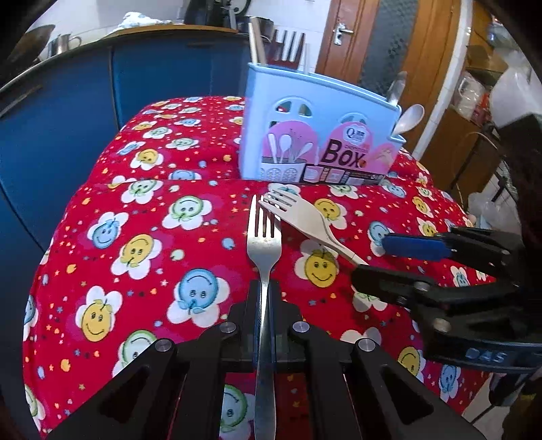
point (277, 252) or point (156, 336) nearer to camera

Point (156, 336).

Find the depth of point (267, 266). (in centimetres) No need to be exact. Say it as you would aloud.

Thirteen centimetres.

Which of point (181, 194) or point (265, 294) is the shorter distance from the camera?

Point (265, 294).

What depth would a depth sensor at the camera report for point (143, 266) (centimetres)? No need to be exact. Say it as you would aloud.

Twelve centimetres.

